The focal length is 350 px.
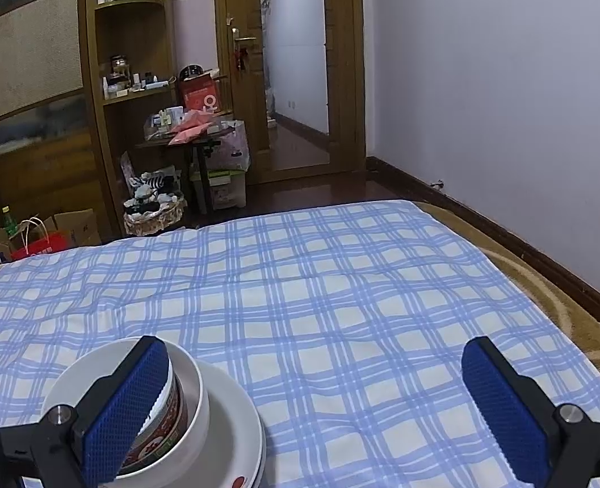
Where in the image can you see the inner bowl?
[163, 420]

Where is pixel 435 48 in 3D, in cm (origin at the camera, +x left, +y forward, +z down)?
(-65.7, 143.9, -96.3)

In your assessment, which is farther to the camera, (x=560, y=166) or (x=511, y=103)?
(x=511, y=103)

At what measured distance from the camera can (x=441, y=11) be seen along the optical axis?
1296 mm

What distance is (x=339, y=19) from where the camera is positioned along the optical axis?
1.87m

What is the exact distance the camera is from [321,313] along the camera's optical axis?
39.2cm

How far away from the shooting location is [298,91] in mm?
2104

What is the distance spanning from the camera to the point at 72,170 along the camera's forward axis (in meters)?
1.36

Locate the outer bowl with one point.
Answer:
(195, 407)

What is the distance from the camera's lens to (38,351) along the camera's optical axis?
0.34 metres

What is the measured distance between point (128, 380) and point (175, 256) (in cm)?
49.5

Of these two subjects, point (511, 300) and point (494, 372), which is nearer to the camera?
point (494, 372)

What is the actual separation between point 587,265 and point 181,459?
127.0 centimetres

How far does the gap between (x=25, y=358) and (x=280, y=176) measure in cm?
202.1

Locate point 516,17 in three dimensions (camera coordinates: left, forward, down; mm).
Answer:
(-800, 919, -848)

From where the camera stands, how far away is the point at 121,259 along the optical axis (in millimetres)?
542

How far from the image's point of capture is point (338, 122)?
2193 millimetres

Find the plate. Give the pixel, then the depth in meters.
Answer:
[225,464], 0.232 meters

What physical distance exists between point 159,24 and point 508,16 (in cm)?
153.3

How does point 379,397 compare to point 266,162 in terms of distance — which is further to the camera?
point 266,162
